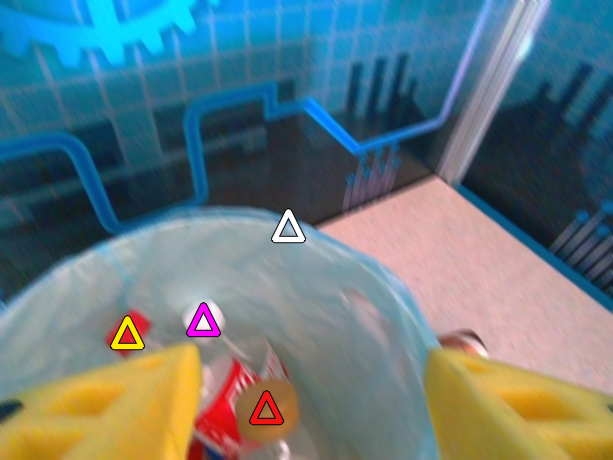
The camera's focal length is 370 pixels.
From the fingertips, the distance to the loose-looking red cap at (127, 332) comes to 21.9 centimetres.
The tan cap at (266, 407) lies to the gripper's left.
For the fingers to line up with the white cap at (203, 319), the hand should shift 9.3 centimetres to the left.
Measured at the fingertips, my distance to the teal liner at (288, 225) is 17.9 centimetres.
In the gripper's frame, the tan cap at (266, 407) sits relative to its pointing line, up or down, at 12.6 centimetres down.
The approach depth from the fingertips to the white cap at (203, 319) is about 17.9 centimetres.
